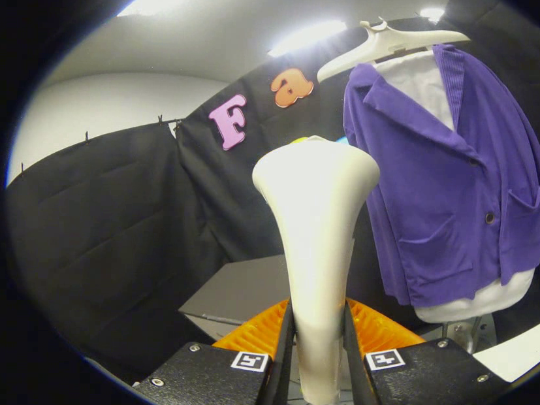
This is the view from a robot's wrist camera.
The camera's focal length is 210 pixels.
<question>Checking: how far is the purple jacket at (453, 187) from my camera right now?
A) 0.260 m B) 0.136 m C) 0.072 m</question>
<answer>A) 0.260 m</answer>
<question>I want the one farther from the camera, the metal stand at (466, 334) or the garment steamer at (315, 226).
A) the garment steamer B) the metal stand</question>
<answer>B) the metal stand</answer>
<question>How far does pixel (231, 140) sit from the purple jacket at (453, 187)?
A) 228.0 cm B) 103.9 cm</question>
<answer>B) 103.9 cm</answer>
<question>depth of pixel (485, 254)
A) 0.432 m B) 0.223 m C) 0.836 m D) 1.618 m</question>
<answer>B) 0.223 m</answer>
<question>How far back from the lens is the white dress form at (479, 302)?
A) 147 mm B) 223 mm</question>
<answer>B) 223 mm</answer>
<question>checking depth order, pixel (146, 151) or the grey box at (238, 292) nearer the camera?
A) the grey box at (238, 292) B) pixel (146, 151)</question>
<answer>A) the grey box at (238, 292)</answer>
